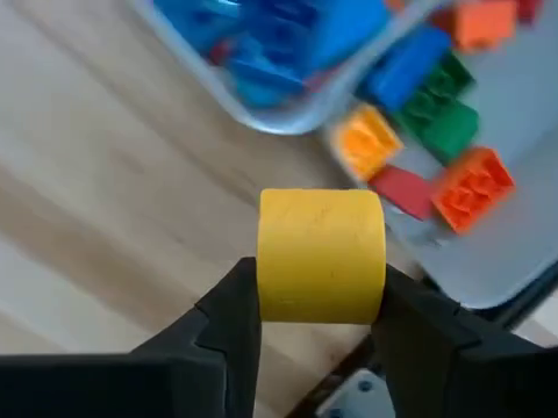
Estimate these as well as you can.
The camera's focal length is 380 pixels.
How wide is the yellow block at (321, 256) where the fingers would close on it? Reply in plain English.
The yellow block at (321, 256) measures 3.0 centimetres across.
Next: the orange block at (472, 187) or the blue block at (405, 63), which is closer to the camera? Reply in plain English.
In this photo, of the orange block at (472, 187) and the blue block at (405, 63), the one closer to the camera is the blue block.
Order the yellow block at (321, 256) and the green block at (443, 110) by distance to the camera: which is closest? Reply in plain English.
In this photo, of the yellow block at (321, 256) and the green block at (443, 110), the one closer to the camera is the yellow block.
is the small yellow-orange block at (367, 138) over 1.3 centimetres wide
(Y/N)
Y
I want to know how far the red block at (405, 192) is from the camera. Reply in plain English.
From where the picture was taken, the red block at (405, 192) is about 22.1 centimetres away.
